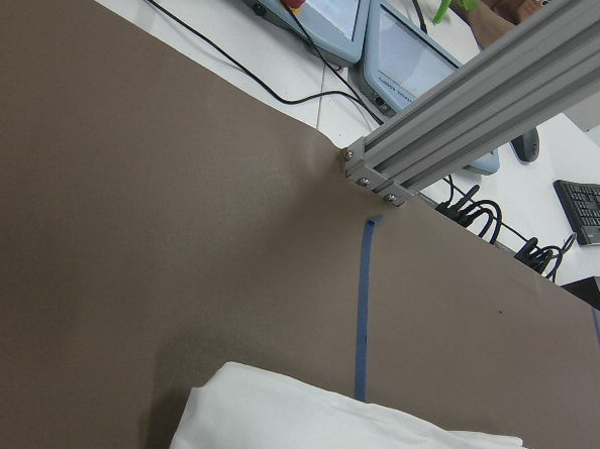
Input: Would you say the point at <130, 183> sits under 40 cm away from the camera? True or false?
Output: true
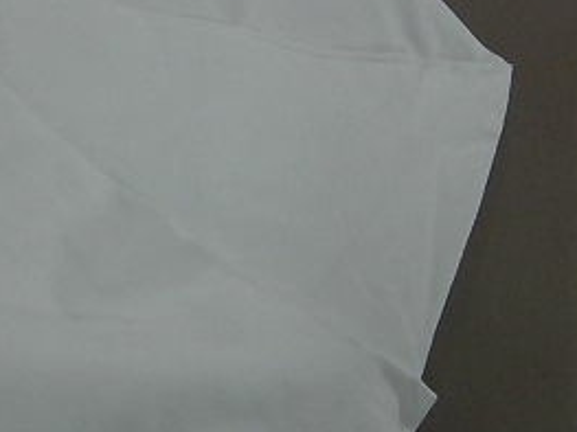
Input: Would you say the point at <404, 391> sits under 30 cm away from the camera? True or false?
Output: false
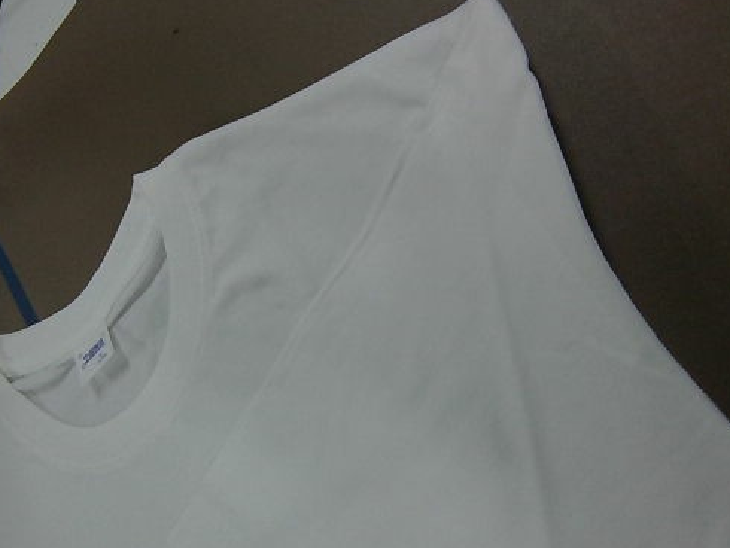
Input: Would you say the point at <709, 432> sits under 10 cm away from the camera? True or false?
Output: false
